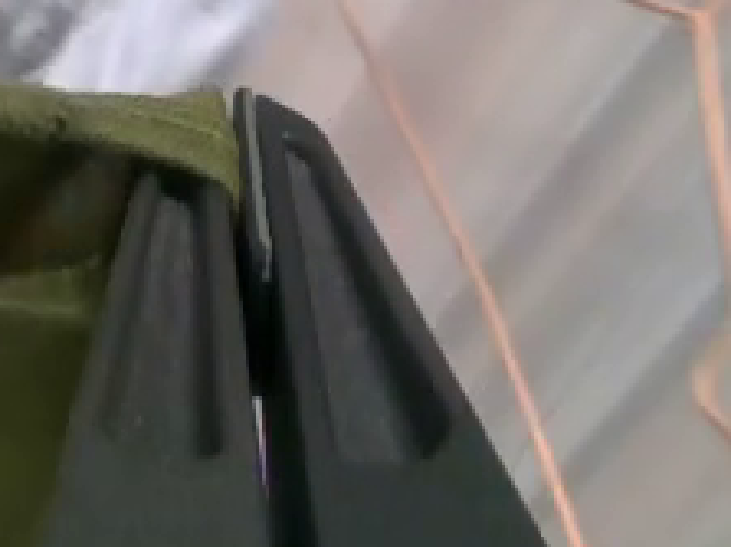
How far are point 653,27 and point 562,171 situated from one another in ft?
0.523

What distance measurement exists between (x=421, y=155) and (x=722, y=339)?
12.49 inches

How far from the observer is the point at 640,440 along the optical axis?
3.817ft

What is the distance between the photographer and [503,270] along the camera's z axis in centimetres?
112.7

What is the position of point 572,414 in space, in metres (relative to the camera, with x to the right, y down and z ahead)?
(0.199, 0.138, 1.160)

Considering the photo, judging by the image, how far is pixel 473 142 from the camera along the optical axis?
1.085m

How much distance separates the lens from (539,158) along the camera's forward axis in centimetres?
107.7

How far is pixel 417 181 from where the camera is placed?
111.7 cm

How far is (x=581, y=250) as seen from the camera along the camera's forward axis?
1102 millimetres

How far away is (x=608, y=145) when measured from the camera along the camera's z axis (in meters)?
1.058

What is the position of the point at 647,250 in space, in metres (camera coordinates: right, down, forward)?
(0.259, -0.025, 1.088)

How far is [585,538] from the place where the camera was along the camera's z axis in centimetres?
121.8

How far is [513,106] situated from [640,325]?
246 mm

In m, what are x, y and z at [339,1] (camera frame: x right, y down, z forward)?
(-0.027, -0.269, 1.054)

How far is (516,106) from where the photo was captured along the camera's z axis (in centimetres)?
106.3
